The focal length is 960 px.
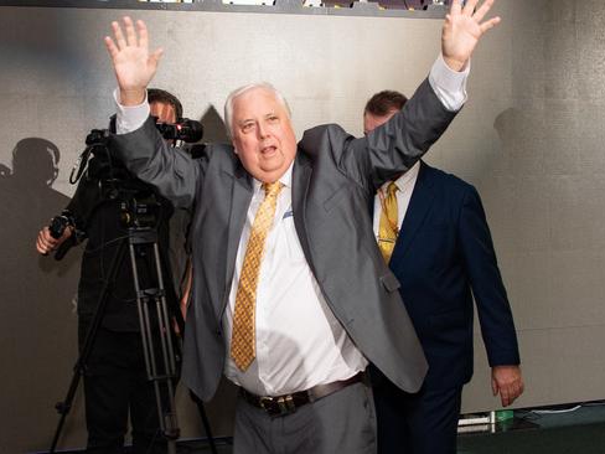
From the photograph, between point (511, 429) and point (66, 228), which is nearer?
point (66, 228)

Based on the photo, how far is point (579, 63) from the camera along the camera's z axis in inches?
196

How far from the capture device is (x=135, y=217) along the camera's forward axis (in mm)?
2988

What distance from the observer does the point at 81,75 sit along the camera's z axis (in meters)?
4.47

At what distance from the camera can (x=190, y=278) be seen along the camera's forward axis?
3427mm

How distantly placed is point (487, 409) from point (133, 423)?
202cm

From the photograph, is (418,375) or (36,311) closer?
(418,375)

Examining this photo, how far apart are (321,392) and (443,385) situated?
2.73ft

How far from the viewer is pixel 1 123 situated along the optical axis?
4401 mm

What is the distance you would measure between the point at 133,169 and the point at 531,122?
10.5ft

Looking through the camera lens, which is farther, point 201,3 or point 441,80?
point 201,3

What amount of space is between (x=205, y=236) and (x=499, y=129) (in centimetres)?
298

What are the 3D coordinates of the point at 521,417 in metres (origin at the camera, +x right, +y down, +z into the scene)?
(1.14, 1.00, 5.00)

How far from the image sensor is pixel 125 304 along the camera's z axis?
3422mm

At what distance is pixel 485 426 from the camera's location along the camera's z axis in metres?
4.88

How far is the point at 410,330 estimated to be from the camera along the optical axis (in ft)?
7.14

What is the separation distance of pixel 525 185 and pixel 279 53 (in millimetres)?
1425

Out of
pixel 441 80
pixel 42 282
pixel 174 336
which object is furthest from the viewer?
pixel 42 282

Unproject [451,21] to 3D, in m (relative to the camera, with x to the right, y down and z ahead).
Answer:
(0.31, -0.43, 2.01)

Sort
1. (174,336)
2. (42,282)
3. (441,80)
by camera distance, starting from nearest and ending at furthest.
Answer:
(441,80), (174,336), (42,282)

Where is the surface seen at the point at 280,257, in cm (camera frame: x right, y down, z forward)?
(-5, 7, 212)

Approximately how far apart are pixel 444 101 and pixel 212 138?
2673mm

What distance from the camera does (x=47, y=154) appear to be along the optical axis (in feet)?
14.6
